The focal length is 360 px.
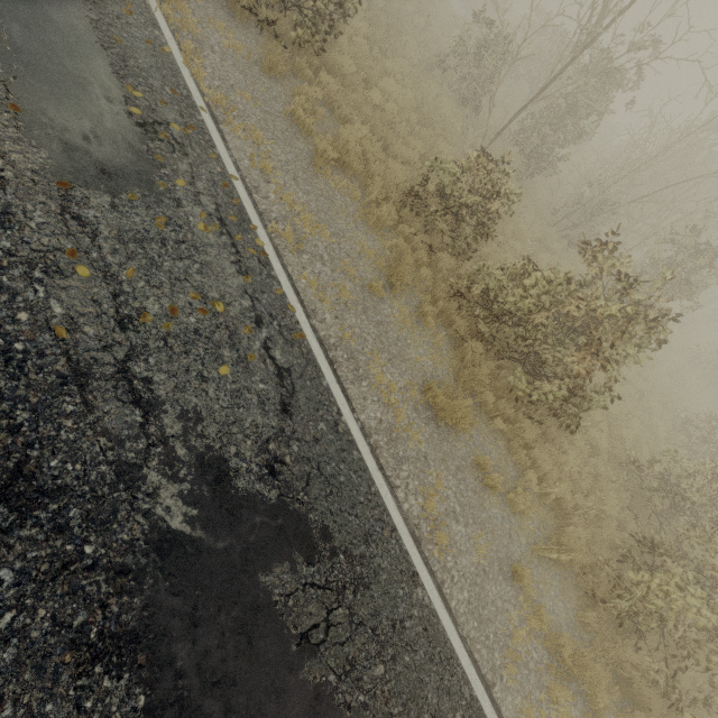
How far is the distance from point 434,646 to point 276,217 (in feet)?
22.6

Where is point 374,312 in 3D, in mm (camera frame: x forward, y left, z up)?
(6812, -287, 883)

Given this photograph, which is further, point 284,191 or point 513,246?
point 513,246

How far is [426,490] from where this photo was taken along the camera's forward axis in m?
5.82

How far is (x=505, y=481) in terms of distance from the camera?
23.0 ft

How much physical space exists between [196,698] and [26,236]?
4.79 meters

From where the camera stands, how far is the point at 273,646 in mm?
3590

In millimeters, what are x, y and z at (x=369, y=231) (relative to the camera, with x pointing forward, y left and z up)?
(7770, -231, 2756)

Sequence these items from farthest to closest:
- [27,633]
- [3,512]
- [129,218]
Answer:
[129,218] → [3,512] → [27,633]

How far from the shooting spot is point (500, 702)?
5.01 metres

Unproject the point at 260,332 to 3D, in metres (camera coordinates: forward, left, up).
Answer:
(5.01, 1.37, 0.37)

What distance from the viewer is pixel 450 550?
5492 millimetres

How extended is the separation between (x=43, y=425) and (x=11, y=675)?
1852mm

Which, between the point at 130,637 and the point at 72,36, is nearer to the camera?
the point at 130,637

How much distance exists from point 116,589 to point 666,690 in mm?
9417

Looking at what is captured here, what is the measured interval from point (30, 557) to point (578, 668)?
7.52 metres

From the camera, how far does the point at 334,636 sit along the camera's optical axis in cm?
397

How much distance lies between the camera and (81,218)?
4188 mm

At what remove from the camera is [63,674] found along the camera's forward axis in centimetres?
275

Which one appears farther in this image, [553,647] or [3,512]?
[553,647]

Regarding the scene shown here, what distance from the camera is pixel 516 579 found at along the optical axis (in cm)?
610

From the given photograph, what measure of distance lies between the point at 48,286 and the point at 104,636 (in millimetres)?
3329

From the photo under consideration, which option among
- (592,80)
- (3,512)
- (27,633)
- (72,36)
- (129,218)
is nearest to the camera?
(27,633)
